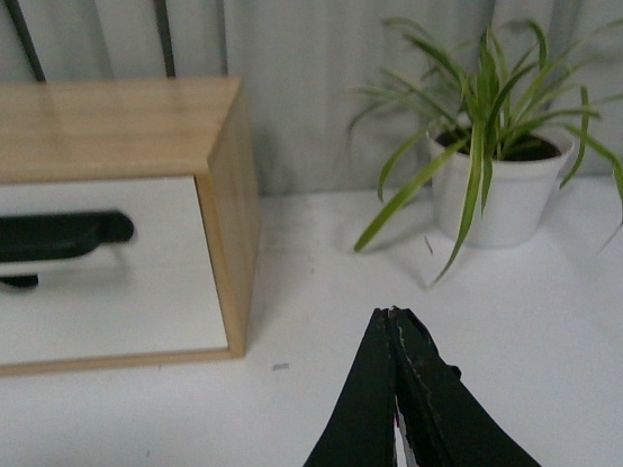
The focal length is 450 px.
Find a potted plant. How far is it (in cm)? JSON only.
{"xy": [494, 132], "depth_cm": 55.1}
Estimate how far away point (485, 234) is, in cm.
58.5
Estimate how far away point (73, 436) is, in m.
0.37
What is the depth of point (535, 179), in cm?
53.7
